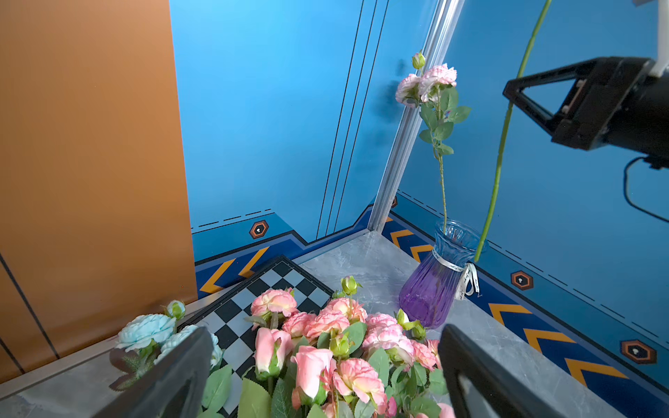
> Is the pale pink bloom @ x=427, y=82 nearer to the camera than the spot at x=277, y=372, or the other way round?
the spot at x=277, y=372
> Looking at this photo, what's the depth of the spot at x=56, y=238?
about 30.3 cm
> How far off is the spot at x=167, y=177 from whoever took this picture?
about 35.7 cm
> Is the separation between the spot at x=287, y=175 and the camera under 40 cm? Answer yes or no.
no
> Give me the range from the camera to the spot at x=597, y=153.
about 44.9 cm
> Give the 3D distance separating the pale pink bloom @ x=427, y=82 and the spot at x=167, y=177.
about 51.0 cm
